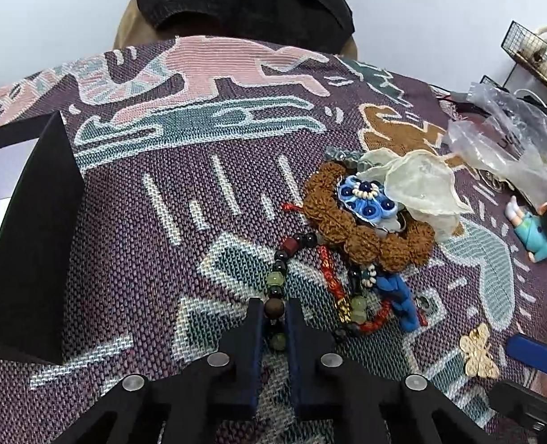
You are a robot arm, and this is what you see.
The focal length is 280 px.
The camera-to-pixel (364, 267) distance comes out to six inches.
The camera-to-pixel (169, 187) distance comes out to seven inches.
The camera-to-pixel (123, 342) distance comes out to four inches.
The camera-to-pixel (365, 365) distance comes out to five inches.
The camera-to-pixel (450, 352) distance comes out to five inches.
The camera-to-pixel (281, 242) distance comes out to six inches.
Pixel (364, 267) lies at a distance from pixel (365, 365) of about two inches.
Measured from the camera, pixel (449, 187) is six inches away.
